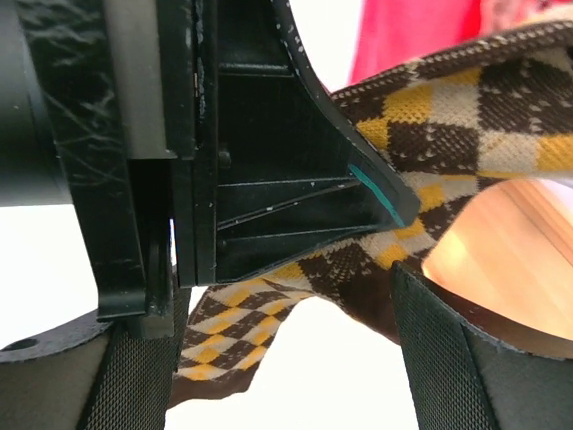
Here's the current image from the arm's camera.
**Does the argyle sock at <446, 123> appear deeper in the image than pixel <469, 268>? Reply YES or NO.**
NO

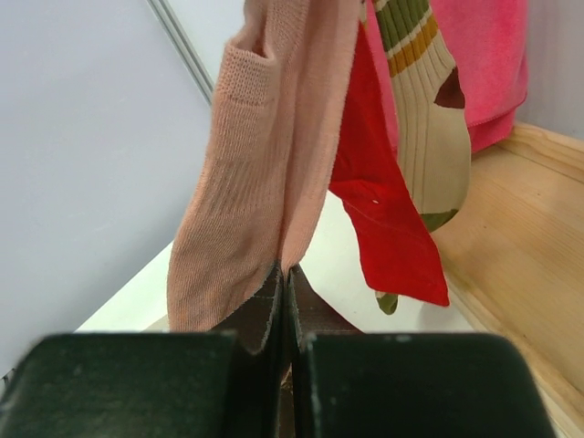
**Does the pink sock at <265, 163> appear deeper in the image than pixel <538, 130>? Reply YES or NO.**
NO

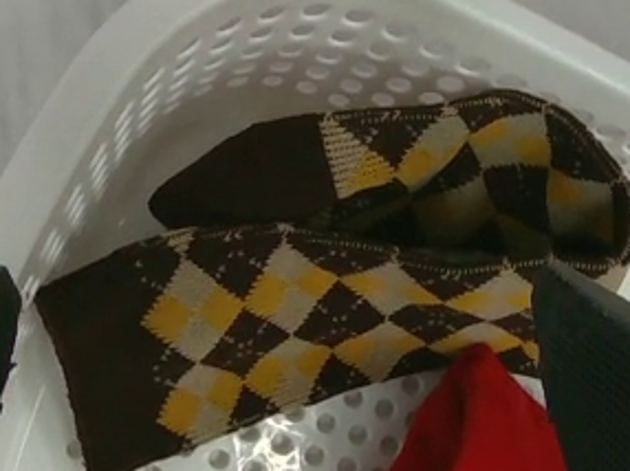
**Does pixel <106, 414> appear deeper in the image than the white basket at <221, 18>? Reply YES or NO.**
YES

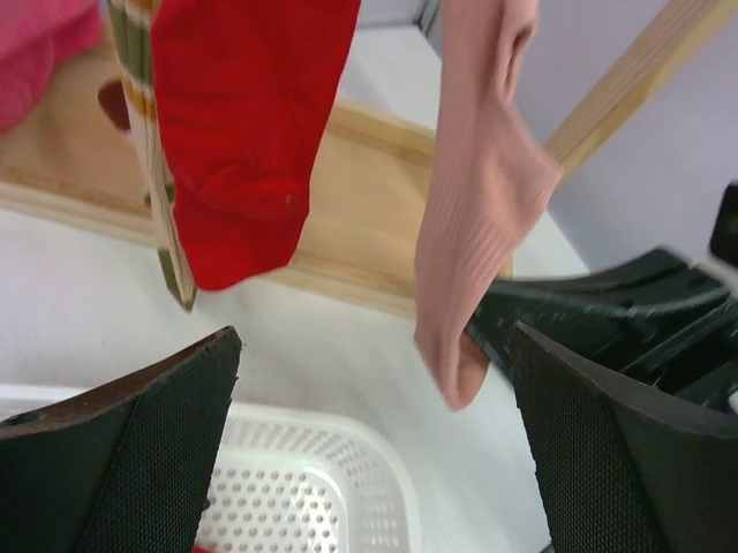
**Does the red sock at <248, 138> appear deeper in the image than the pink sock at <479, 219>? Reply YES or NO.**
YES

